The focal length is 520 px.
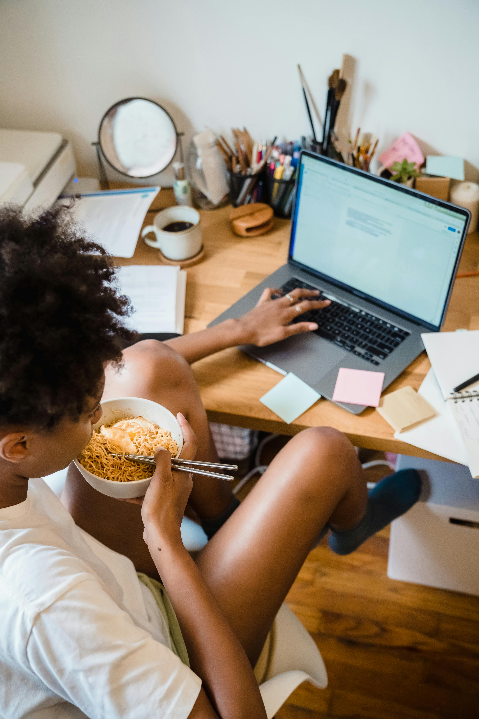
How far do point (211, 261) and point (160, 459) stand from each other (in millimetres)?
697

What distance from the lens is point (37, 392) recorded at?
522 millimetres

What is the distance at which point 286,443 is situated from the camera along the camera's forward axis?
4.09 ft

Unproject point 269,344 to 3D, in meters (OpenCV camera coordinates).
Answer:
(0.06, -0.03, 1.04)

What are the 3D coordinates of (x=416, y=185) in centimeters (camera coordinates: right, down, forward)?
(42, -41, 122)

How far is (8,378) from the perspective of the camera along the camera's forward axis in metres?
0.50

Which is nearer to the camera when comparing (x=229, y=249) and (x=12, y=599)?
(x=12, y=599)

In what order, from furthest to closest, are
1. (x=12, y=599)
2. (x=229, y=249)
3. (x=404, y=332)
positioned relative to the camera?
(x=229, y=249) → (x=404, y=332) → (x=12, y=599)

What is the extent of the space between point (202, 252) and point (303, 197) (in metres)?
0.30

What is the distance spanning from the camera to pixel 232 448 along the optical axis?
4.89 ft

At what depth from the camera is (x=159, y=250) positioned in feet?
4.33

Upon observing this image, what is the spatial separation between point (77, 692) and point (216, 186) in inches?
45.7

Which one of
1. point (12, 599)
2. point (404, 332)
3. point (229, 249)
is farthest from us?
point (229, 249)

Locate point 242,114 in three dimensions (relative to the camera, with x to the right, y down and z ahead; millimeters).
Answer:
(8, -635, 1340)

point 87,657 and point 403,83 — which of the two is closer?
point 87,657

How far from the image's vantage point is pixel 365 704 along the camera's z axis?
1170 millimetres

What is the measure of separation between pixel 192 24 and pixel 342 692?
159 centimetres

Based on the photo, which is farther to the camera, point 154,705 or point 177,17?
point 177,17

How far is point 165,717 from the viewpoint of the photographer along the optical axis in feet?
1.81

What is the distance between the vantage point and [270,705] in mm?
700

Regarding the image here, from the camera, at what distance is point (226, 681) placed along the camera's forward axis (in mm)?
617

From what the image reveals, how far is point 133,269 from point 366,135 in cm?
66

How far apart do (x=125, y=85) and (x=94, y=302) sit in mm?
1036
